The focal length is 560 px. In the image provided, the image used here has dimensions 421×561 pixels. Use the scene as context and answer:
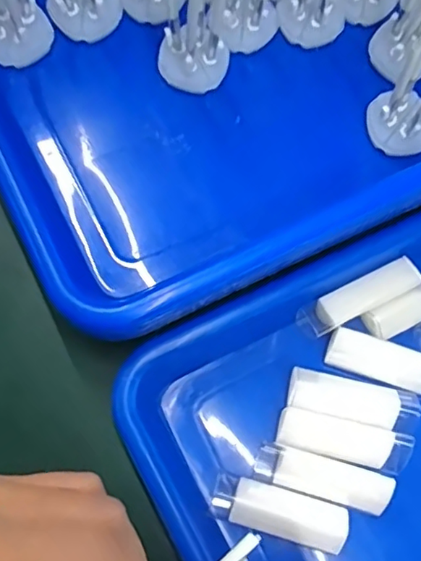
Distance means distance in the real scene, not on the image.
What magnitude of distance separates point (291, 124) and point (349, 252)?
81mm

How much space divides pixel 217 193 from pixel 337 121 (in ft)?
0.263

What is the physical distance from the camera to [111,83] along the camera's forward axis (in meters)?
0.321

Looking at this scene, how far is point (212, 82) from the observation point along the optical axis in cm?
31.8

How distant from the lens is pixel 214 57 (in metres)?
0.314

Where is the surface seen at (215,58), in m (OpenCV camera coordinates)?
(0.003, -0.116, 0.315)

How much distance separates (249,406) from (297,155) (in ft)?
0.451

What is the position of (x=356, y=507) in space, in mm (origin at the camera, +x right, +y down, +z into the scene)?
(72, 112, 264)

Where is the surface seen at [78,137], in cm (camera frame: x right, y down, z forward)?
(-6.8, -7.2, 30.7)

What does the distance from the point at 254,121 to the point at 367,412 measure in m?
0.167

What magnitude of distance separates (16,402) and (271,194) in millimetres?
171

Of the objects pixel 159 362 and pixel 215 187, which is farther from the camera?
pixel 215 187

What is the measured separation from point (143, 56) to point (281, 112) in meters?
0.081

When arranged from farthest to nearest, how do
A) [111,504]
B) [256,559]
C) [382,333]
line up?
[382,333], [256,559], [111,504]

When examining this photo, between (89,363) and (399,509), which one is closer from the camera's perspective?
(399,509)

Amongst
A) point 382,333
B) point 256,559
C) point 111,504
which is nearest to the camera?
point 111,504

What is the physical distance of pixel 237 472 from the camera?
27.1 centimetres

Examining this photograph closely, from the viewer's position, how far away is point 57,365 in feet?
0.977

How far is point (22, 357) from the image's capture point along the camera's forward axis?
0.297 m

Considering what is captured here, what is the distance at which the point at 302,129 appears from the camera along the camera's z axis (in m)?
0.319

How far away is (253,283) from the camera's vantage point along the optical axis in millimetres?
283

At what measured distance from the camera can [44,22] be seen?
1.044 ft
